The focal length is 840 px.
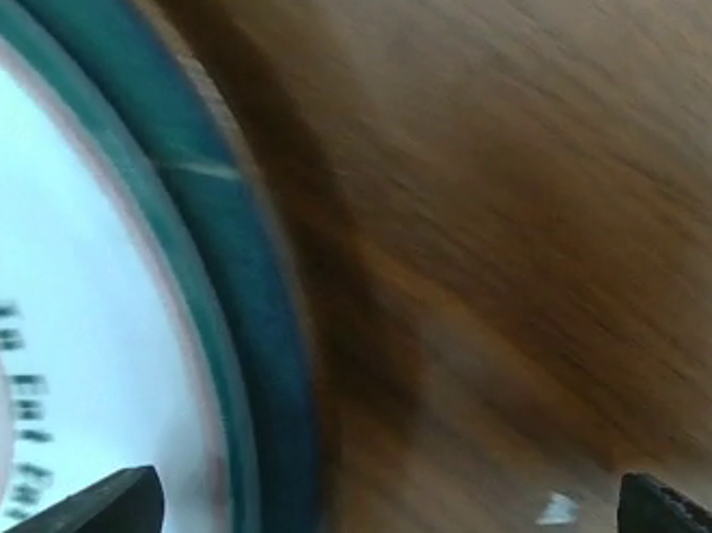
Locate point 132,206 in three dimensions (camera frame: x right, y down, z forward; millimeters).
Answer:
(-35, -9, 139)

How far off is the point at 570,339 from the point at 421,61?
0.055 metres

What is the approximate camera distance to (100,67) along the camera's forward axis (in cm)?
13.4

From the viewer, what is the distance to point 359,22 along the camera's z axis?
14.8 centimetres

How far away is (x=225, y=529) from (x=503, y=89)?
89mm

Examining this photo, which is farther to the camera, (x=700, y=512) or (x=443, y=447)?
(x=443, y=447)

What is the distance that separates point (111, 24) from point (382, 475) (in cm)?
9.5

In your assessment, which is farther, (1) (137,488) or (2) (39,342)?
(2) (39,342)

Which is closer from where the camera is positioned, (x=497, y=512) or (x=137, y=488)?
(x=137, y=488)

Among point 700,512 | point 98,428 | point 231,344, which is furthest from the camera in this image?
point 98,428

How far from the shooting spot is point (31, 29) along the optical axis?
0.136 m

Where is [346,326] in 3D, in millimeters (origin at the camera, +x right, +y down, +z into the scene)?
(-2, 12, 162)

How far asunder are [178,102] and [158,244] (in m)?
0.022

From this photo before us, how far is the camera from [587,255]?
0.479 feet

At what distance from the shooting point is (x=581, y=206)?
0.144 meters

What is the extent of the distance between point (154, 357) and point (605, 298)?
0.261 ft

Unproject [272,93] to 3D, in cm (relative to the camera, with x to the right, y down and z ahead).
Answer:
(-1.4, -3.0, 15.6)

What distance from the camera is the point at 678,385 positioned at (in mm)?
146

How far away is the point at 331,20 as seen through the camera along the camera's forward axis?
0.491 ft

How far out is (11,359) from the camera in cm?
16.5

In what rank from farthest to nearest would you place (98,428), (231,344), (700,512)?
(98,428) > (231,344) > (700,512)

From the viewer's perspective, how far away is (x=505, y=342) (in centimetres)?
15.4

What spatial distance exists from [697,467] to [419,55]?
9.0 centimetres
